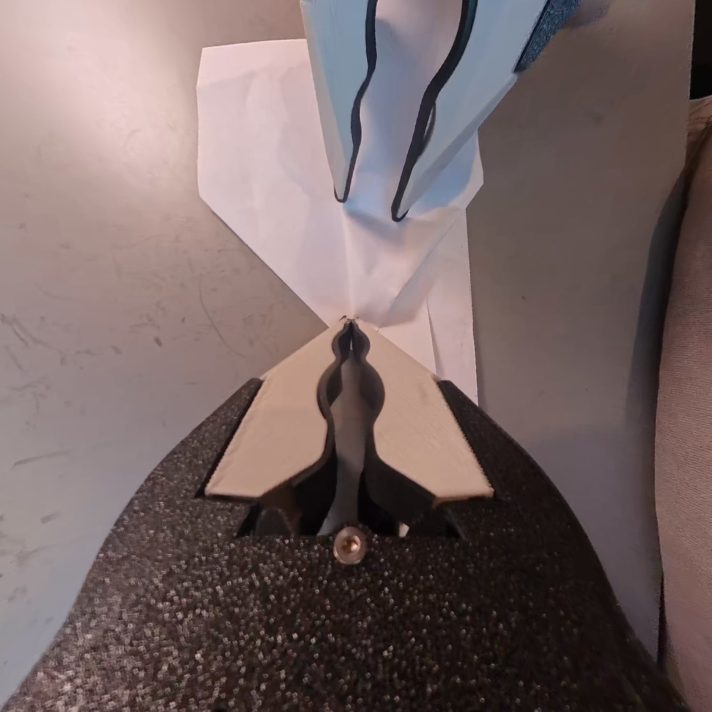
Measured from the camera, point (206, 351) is 6.0 inches away.
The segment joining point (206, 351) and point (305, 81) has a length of 6.2 inches.
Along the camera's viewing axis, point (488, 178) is 6.3 inches out.
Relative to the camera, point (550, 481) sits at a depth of 2.6 inches.
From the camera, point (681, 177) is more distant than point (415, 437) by 3.3 inches.
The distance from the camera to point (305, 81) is 6.4 inches.
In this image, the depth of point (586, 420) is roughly 6.0 inches.
